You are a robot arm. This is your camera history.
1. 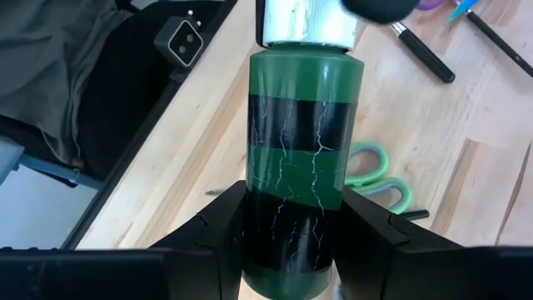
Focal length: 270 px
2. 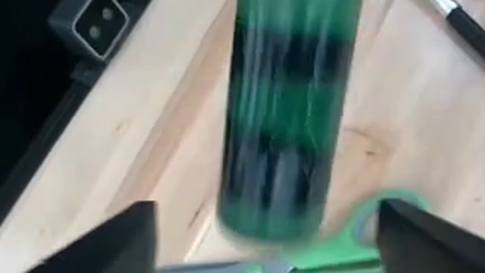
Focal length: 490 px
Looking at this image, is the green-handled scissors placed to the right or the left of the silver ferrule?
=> Left.
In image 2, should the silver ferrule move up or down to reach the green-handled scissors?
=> Down.
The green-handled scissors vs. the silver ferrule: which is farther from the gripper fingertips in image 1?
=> The green-handled scissors.
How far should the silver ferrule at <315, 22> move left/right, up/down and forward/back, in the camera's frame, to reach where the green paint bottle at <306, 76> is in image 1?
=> Left by 0.3 cm, then down by 1.5 cm, then back by 0.1 cm.
